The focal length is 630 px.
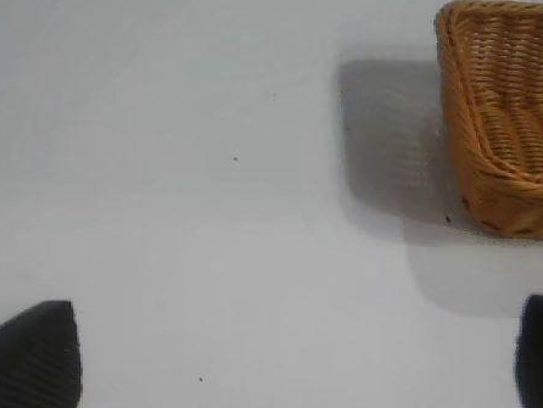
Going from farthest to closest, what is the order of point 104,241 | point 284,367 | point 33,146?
point 33,146 > point 104,241 > point 284,367

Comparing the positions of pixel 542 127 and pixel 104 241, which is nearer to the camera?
pixel 104 241

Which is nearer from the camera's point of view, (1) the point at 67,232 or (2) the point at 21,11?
(1) the point at 67,232

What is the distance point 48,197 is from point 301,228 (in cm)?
18.0

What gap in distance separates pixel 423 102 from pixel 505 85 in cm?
6.9

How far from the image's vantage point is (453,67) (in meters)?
0.440

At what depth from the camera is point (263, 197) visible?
0.465 meters

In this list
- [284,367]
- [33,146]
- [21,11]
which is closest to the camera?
[284,367]

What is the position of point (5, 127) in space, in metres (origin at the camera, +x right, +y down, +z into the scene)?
(-0.203, -0.059, 0.497)

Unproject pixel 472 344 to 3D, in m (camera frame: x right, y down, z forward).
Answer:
(0.129, 0.090, 0.396)

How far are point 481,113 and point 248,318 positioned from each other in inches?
10.41

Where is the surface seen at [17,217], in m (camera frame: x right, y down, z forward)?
(-0.173, 0.009, 0.442)

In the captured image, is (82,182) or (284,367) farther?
(82,182)

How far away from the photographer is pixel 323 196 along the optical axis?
0.468 meters

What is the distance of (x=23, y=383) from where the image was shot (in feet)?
0.338

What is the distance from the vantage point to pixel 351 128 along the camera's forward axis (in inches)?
20.27

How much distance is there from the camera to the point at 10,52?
21.74 inches

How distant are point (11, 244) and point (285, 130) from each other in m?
0.218

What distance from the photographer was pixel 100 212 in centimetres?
44.8

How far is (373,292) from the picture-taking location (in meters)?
0.417

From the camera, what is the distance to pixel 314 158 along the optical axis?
492 millimetres

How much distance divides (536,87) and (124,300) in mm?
374

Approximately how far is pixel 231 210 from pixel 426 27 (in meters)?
0.292
